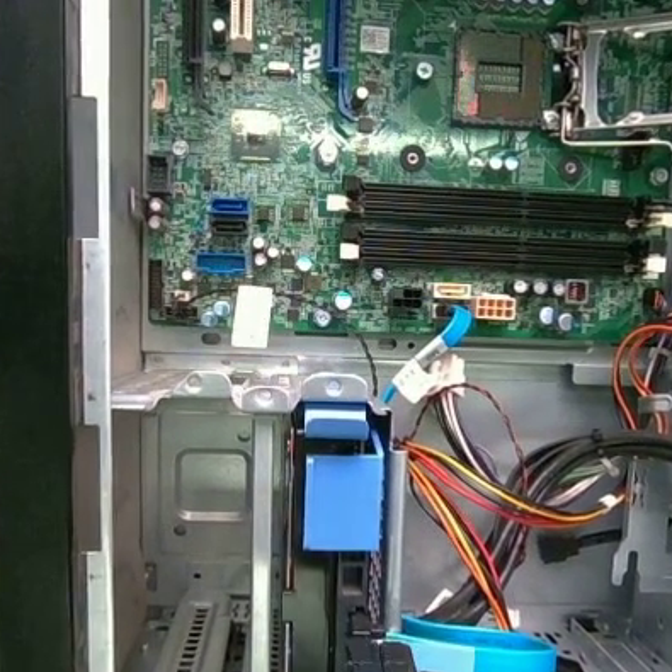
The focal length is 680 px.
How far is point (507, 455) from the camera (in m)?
0.340
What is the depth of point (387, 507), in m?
0.193
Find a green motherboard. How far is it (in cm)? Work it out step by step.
Location: (356, 155)
Opposite edges: (148, 167), (669, 167)
Size in pixels = 669 - 148 = 521 px
Real size ~ 24.2 cm
Distance = focal length * real size / size in pixels = 680 * 24.2 / 521 = 31.6 cm
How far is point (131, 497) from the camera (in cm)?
30.8
